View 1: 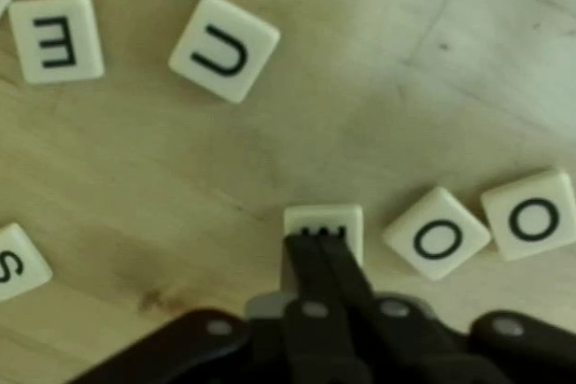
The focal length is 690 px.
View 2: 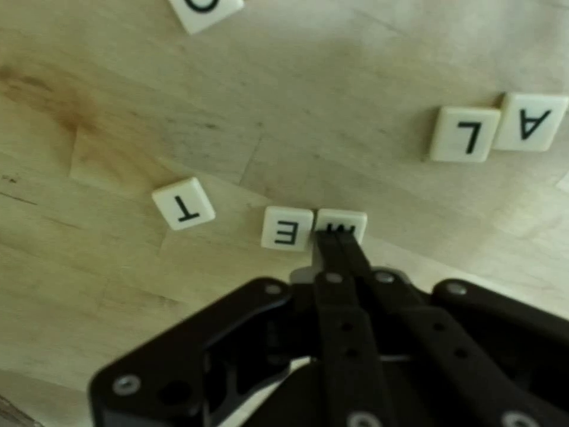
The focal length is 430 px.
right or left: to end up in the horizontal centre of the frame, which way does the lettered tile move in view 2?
Left.
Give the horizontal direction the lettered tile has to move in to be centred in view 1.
Left.
